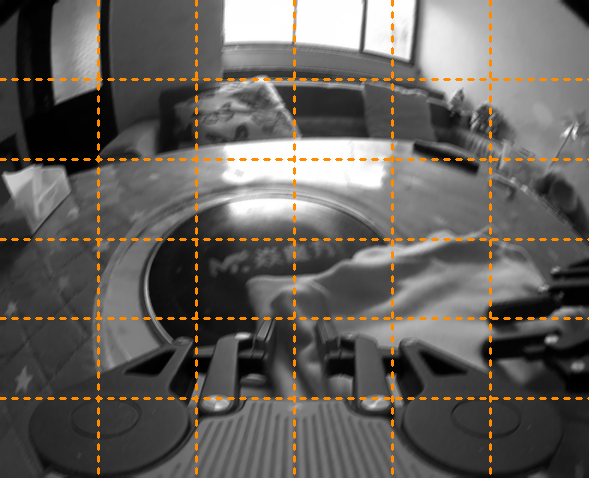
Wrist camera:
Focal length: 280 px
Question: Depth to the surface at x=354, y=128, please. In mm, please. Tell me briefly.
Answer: Approximately 1782 mm.

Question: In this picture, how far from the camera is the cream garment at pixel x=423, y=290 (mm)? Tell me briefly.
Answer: Around 191 mm.

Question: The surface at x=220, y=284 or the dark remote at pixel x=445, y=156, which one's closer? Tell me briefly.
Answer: The surface at x=220, y=284 is nearer the lens.

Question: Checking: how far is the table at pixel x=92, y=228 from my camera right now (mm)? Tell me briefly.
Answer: Depth: 265 mm.

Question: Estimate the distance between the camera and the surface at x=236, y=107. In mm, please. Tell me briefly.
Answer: Estimated at 1325 mm.

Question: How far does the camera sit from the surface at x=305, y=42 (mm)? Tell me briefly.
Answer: 2010 mm from the camera.

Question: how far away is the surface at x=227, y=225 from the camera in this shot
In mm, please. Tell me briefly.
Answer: Somewhere near 281 mm.

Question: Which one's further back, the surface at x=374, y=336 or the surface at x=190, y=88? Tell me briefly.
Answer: Probably the surface at x=190, y=88.

